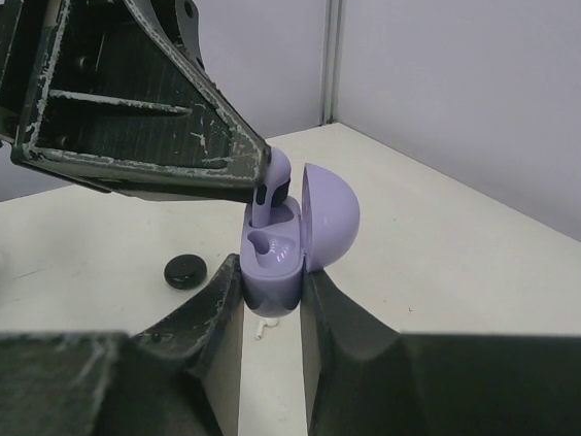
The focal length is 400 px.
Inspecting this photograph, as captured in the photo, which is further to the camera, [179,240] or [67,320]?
[179,240]

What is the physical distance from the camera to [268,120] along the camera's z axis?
2.933ft

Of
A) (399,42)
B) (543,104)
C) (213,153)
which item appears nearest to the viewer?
(213,153)

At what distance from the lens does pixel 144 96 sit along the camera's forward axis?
139mm

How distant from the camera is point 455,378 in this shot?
3.3cm

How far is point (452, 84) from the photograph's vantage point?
2.186 feet

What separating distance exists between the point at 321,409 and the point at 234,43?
2.580 ft

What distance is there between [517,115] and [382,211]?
0.793ft

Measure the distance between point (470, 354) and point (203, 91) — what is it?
0.121 metres

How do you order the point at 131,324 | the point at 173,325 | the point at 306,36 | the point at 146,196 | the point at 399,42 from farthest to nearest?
the point at 306,36, the point at 399,42, the point at 131,324, the point at 146,196, the point at 173,325

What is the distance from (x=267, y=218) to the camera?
0.453 ft

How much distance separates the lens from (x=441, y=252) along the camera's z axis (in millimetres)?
522

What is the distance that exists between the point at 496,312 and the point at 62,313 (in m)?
0.465

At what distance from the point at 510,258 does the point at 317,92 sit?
0.580 m

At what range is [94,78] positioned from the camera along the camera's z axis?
14.7 centimetres

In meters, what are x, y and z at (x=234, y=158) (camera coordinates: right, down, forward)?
(-0.018, -0.019, 0.126)

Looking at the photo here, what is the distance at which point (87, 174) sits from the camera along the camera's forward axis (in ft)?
0.477

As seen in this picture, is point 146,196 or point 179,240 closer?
point 146,196

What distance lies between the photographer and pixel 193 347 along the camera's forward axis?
67 millimetres

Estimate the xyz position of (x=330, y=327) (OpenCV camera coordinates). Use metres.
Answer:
(0.008, 0.022, 0.083)

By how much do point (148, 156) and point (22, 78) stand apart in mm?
57

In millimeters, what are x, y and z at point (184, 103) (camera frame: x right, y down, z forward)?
(-36, -39, 135)

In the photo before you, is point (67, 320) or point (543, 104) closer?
point (67, 320)
